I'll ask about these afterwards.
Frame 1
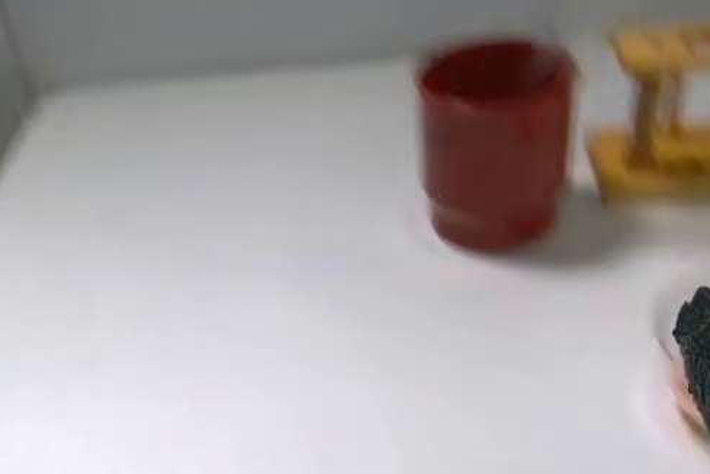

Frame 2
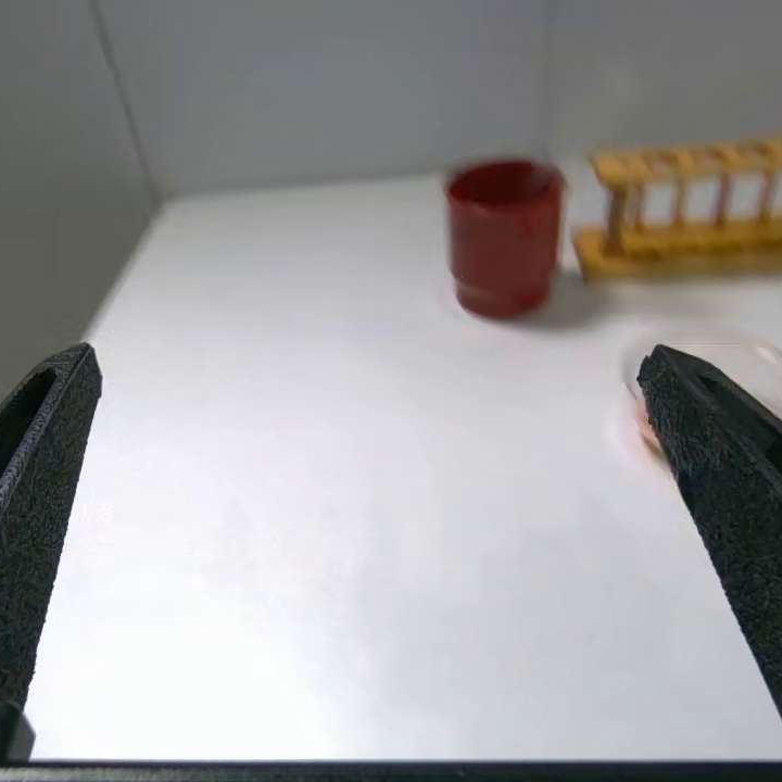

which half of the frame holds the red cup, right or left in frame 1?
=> right
